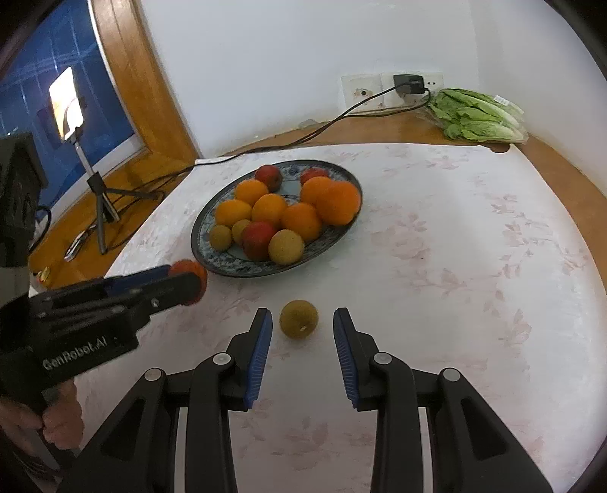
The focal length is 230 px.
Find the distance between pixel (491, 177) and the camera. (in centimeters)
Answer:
About 20.3 cm.
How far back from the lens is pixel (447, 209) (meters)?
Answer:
0.191 m from the camera.
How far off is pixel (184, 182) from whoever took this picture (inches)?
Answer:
14.6 in from the camera.
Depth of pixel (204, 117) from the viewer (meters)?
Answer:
The depth is 0.379 m.
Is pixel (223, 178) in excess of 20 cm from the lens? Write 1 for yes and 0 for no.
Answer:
1
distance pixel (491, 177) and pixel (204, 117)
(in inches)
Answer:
It's about 19.6 in.
